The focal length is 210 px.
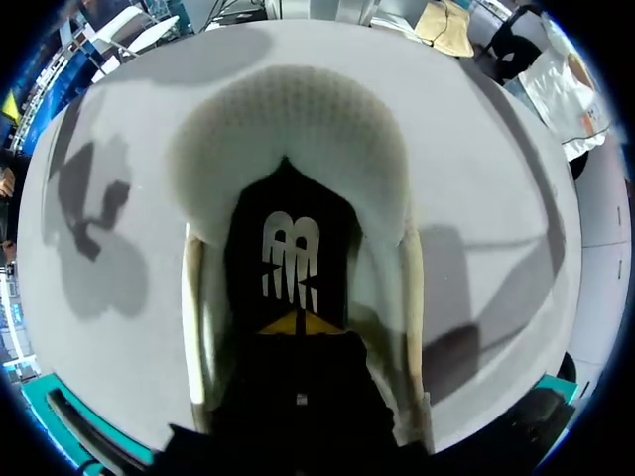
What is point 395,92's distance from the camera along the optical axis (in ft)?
0.522

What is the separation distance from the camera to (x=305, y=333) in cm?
8.0

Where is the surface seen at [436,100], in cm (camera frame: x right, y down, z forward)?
(13.7, -15.0, 16.3)

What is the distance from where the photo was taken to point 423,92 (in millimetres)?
163

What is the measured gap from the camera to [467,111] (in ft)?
0.547

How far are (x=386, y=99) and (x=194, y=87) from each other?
19.0 centimetres

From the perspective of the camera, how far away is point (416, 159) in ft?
0.502

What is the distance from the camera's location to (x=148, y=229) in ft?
0.440

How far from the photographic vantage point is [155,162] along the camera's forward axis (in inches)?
5.46

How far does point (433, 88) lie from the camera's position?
165 millimetres

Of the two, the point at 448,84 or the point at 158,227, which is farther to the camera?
the point at 448,84

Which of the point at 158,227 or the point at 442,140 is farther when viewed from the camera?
the point at 442,140

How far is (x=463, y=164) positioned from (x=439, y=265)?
0.106m

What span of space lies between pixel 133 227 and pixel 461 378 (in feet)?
1.144

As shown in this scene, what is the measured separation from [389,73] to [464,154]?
11.6cm

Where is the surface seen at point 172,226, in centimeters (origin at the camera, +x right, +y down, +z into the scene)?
(-10.7, -0.8, 13.6)
